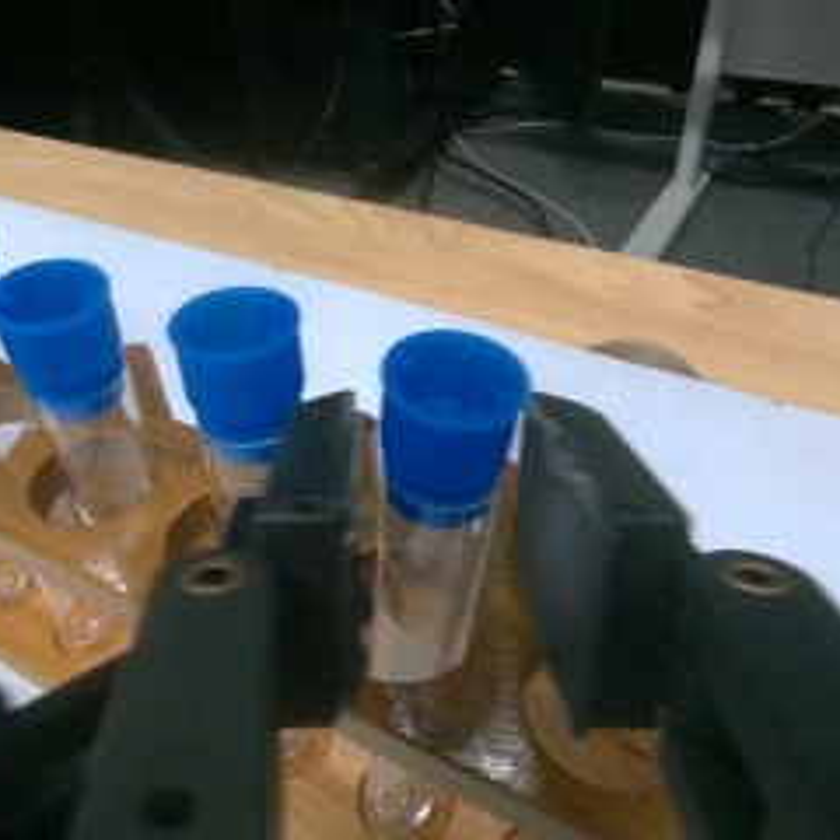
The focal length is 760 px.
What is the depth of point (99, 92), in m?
1.43
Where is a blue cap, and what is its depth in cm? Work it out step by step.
Position in the image: (47, 306)
Edge pixels: (31, 266), (106, 409)
Size in pixels = sqrt((106 - 31)^2 + (409 - 266)^2) = 161 px
Real size: about 2.2 cm
Depth = focal length * real size / size in pixels = 760 * 2.2 / 161 = 10.4 cm
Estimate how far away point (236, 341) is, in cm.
8.9
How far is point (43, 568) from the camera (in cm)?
12.6
